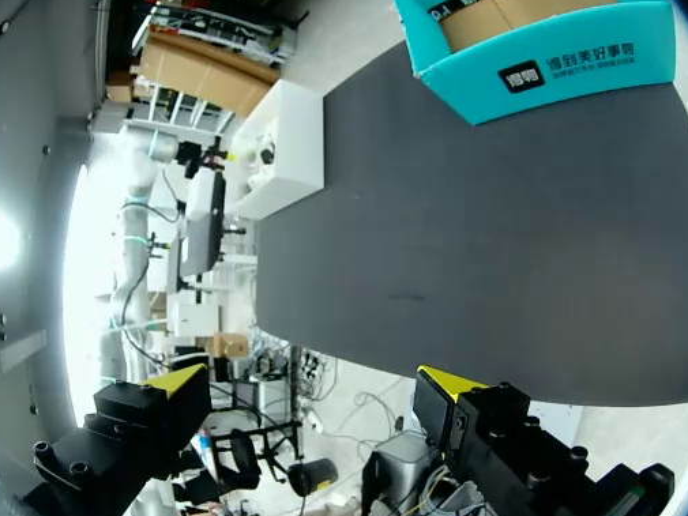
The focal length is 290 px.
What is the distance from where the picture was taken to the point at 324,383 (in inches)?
71.95

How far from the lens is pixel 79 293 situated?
3179mm

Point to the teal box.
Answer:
(530,30)

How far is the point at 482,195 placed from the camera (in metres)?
0.395

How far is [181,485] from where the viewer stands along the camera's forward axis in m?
1.605

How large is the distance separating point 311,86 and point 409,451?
2893 millimetres

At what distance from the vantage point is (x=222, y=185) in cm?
177.5

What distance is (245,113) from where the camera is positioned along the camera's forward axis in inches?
139.95

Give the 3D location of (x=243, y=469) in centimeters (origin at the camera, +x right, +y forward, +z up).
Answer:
(-79.3, 182.0, -175.9)

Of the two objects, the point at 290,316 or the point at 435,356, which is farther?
the point at 290,316

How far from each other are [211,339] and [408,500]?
11.802 ft

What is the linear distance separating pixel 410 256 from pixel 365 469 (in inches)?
34.37

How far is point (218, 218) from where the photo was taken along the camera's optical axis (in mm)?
1722

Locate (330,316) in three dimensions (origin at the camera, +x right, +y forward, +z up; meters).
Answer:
(-0.030, 0.651, -0.134)

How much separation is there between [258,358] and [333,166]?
209.1cm

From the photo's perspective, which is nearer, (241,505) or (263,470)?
(263,470)

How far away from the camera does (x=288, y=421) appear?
195.4cm

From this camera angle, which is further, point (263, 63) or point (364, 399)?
point (263, 63)
